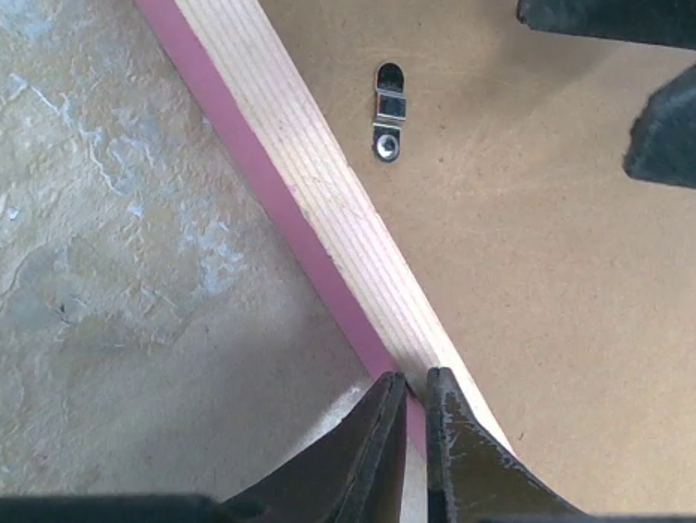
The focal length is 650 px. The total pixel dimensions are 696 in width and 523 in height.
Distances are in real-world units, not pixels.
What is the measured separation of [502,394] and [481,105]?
0.080 meters

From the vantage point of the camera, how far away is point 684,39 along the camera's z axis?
0.481ft

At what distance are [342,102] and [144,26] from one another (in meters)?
0.044

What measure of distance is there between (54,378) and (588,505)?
153mm

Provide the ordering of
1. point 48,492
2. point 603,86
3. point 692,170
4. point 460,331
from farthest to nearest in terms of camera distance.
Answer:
point 603,86 > point 460,331 > point 48,492 > point 692,170

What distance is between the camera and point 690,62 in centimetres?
20.9

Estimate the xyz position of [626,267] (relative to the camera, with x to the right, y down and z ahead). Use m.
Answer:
(0.090, 0.002, 0.196)

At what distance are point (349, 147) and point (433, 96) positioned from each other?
28mm

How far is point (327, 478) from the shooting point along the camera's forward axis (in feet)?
0.278

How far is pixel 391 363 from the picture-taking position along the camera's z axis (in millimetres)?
150

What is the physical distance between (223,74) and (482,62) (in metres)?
0.074

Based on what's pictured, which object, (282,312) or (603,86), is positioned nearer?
(282,312)

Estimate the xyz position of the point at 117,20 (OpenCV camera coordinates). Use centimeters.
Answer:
(-4.6, -4.9, 14.0)

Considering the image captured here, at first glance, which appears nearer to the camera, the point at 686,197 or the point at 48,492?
the point at 48,492

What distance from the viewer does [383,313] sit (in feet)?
0.476

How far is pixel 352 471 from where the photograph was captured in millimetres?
87

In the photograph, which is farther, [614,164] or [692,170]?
[614,164]

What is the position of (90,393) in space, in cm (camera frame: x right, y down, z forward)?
(-5.1, 2.6, 13.7)

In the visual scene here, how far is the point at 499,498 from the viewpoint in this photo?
1.29 inches

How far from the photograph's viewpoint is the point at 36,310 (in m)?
0.134

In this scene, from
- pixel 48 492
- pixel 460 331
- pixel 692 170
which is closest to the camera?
pixel 692 170

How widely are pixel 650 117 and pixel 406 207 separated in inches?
3.13

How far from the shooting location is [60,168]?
0.446ft
